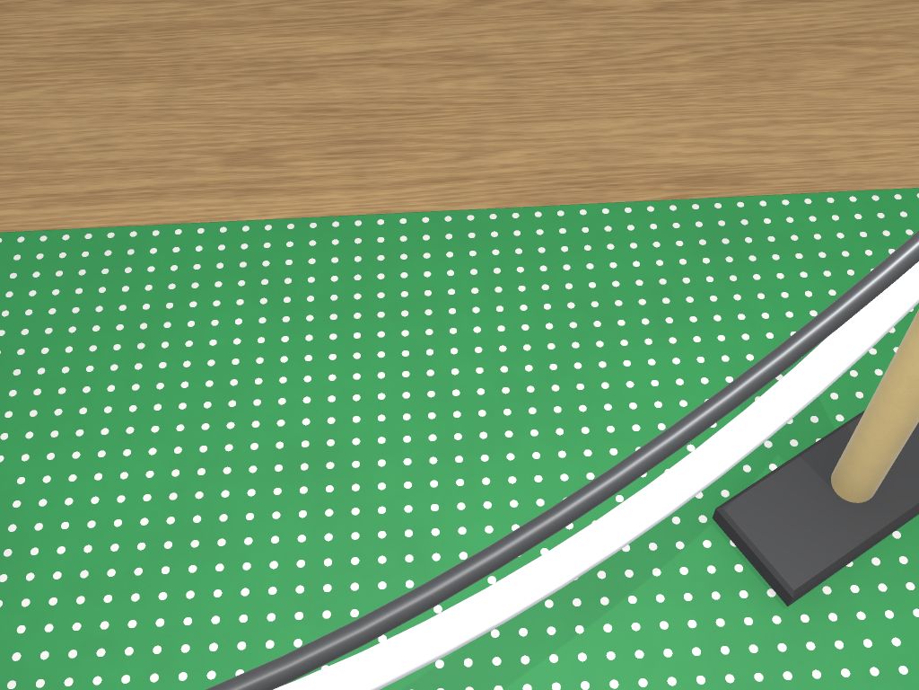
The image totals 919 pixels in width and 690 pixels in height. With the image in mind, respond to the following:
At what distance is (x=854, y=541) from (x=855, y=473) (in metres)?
0.03

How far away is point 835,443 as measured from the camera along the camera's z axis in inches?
22.43

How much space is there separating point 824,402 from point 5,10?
163.0cm

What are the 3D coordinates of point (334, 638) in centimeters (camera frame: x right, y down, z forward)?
(-3.4, 8.1, 32.1)

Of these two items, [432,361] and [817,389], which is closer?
[817,389]

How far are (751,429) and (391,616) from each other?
0.470 ft

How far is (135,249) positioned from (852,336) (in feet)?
1.40

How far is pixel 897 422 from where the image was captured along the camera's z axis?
48.8cm

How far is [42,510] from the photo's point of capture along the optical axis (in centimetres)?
57.8

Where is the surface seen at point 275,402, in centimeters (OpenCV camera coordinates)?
(-9.6, 3.0, 60.8)

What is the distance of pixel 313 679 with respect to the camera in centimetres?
34.1

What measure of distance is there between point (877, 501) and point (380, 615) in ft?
1.03

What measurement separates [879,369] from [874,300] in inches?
9.47

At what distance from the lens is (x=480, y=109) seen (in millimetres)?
1692

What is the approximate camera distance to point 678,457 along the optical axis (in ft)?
1.92

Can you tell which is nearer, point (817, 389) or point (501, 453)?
point (817, 389)

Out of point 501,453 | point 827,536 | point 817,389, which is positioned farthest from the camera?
point 501,453

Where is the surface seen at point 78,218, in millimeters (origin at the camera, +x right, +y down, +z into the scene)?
(-523, -173, 1599)

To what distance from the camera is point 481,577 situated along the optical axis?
1.121 feet

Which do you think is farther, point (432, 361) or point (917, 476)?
point (432, 361)

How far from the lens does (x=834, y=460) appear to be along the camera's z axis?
565mm

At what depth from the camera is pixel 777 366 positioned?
1.186ft

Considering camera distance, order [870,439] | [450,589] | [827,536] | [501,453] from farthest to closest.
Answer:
[501,453] → [827,536] → [870,439] → [450,589]
